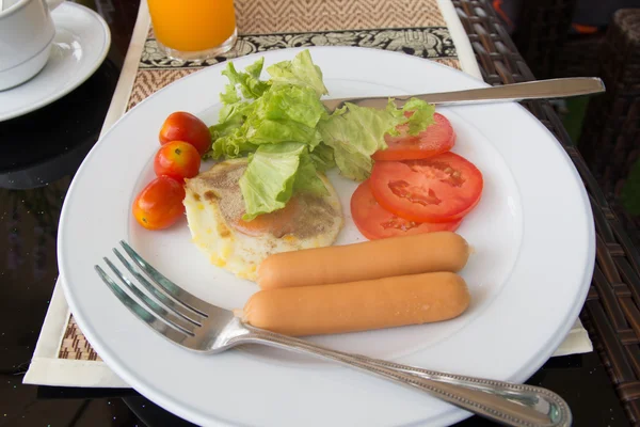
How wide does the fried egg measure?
8.1 cm wide.
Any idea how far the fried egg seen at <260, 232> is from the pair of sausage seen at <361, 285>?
About 7.9 cm, straight-line.
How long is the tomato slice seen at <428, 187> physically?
I'd put the tomato slice seen at <428, 187> at 6.0 cm.
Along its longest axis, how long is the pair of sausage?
Roughly 10.4 cm.
